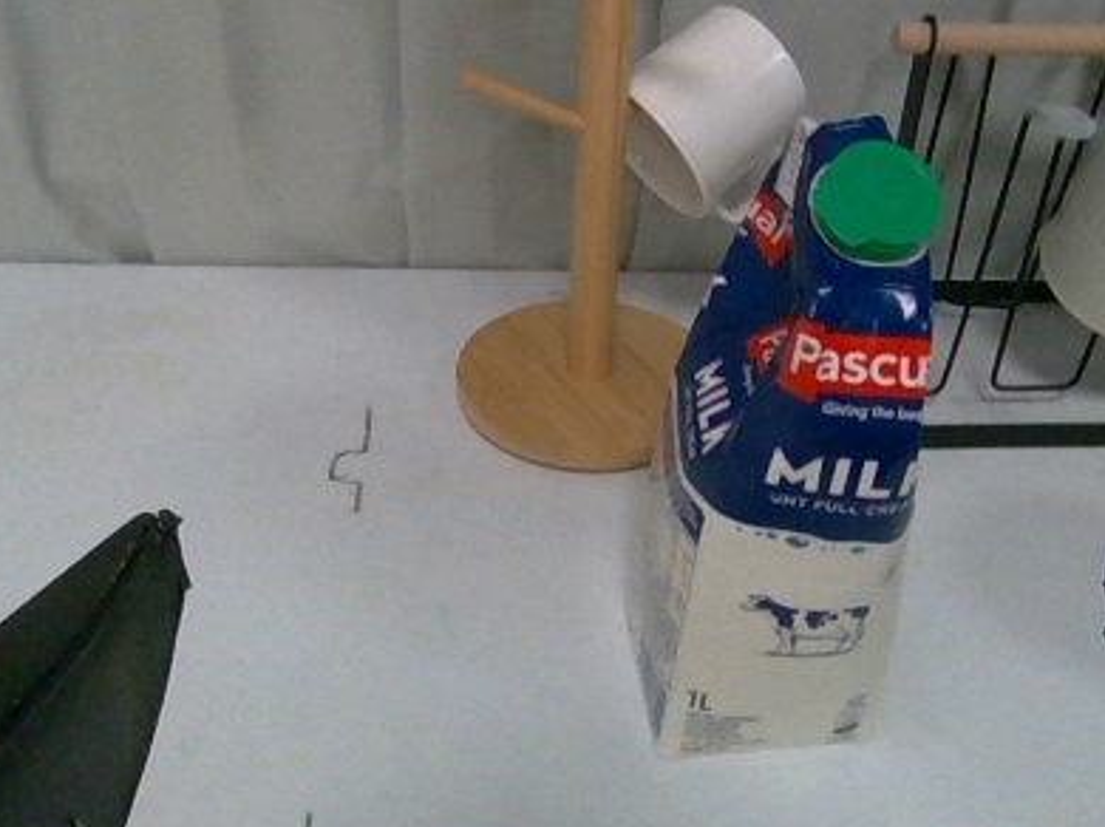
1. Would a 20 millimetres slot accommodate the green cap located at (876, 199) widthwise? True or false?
False
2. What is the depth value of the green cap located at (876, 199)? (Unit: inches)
11.0
